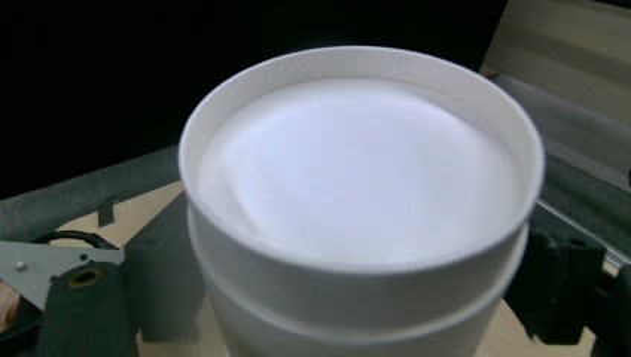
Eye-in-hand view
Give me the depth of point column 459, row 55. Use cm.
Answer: Approx. 123.5 cm
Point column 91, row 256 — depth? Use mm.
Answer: Approx. 245 mm
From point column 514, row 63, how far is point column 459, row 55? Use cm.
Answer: Approx. 50.4 cm
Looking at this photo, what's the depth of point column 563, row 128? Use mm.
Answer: Approx. 1663 mm
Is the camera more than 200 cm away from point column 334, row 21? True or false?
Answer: False
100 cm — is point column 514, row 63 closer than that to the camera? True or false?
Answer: False
